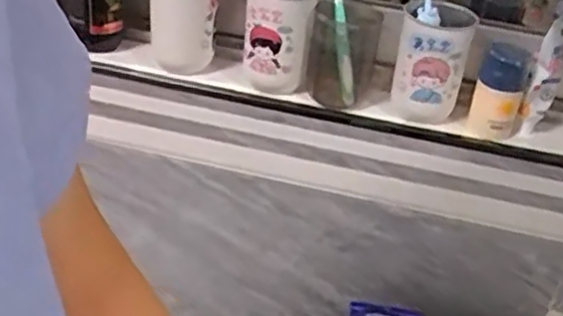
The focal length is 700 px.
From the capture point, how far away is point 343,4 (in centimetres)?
78.4

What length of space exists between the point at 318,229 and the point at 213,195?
0.445 feet

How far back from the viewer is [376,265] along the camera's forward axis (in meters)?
0.87

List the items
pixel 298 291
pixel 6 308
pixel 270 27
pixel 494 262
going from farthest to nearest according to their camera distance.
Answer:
pixel 298 291 → pixel 494 262 → pixel 270 27 → pixel 6 308

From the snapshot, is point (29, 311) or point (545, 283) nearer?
point (29, 311)

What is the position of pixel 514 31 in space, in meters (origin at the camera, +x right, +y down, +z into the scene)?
(0.274, -0.149, 0.817)

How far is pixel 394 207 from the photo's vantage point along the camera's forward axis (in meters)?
0.82

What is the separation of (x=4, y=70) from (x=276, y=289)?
2.294ft

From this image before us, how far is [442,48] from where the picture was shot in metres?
0.72

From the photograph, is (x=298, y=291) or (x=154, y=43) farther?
(x=298, y=291)

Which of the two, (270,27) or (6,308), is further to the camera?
(270,27)

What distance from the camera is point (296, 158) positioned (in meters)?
0.82

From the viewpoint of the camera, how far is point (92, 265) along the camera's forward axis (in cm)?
38.5

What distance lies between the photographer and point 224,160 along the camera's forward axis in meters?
0.84

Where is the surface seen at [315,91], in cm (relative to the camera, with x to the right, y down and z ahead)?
(3.9, -7.5, 79.2)

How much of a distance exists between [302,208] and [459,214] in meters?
0.19

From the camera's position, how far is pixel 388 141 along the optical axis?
77.9 cm

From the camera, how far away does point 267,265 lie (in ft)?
3.01

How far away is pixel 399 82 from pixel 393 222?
0.17 m

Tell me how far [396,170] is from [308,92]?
0.440ft

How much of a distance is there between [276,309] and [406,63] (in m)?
0.39

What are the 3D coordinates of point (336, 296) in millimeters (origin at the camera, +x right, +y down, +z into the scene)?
(73, 182, 925)

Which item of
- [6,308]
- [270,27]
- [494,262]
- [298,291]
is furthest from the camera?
[298,291]
